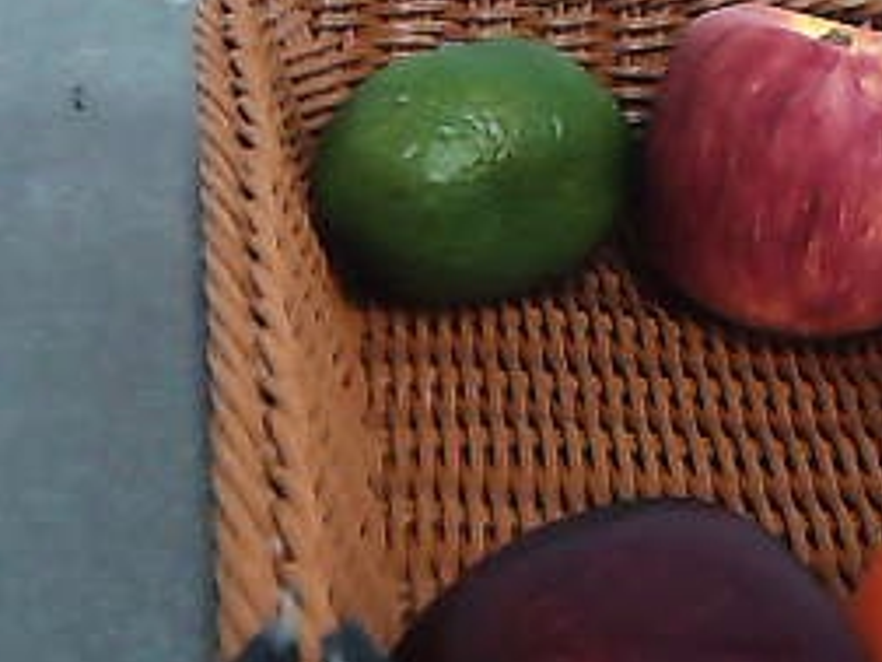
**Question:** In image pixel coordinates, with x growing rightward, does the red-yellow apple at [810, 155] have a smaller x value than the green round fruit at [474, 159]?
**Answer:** No

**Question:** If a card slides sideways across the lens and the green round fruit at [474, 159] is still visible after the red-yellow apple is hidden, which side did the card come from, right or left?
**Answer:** Right

